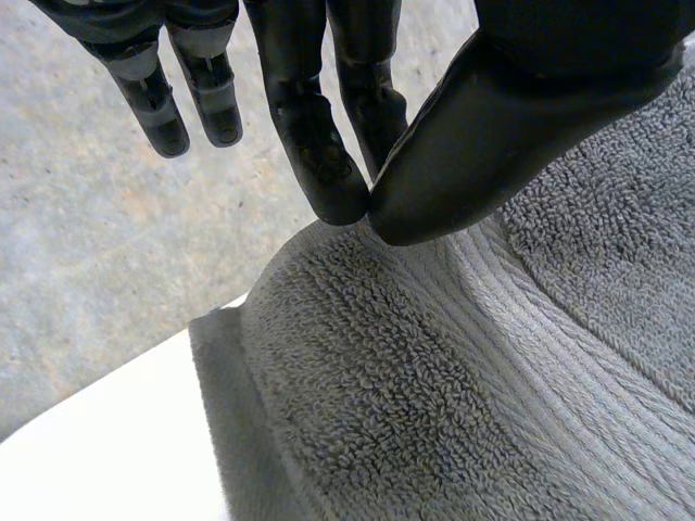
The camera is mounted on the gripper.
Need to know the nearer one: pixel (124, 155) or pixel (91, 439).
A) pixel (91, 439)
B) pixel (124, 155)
A
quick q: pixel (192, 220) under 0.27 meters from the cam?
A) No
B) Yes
A
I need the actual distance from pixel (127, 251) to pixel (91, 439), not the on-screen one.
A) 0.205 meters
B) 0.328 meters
A
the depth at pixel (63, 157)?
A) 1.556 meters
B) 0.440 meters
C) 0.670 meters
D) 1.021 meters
B
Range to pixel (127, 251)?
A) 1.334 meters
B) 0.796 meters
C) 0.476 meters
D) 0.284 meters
C
